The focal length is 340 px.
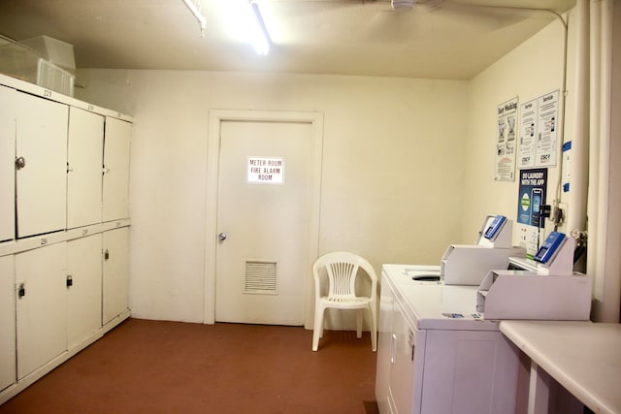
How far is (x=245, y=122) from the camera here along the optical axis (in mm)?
3320

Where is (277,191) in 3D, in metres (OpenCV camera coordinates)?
(-0.31, -0.15, 3.33)

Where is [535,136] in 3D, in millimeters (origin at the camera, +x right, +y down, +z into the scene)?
(1410, -445, 2160)

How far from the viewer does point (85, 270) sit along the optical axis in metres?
2.76

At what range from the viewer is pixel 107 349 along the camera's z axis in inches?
110

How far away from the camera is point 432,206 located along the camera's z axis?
3.25 meters

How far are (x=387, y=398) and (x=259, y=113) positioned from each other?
2525mm

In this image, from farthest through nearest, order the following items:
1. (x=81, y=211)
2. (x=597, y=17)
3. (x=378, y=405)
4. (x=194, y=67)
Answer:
(x=194, y=67) > (x=81, y=211) > (x=378, y=405) > (x=597, y=17)

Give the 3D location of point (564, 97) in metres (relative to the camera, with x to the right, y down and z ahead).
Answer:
(1.40, -0.61, 1.90)

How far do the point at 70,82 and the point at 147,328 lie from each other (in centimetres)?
218

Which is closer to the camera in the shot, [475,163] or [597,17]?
[597,17]

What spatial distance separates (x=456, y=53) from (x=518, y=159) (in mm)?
910

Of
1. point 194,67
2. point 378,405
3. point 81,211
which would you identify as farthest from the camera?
point 194,67

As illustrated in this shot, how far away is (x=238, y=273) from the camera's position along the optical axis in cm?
339

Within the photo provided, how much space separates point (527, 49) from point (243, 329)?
3.20 metres

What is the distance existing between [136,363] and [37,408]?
641mm

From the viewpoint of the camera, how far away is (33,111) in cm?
220

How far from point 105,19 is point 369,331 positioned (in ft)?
10.6

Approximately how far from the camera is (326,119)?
3234 mm

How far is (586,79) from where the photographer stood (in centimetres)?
165

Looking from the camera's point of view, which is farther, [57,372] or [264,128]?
[264,128]

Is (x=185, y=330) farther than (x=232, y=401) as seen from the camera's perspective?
Yes

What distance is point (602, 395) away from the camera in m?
0.89
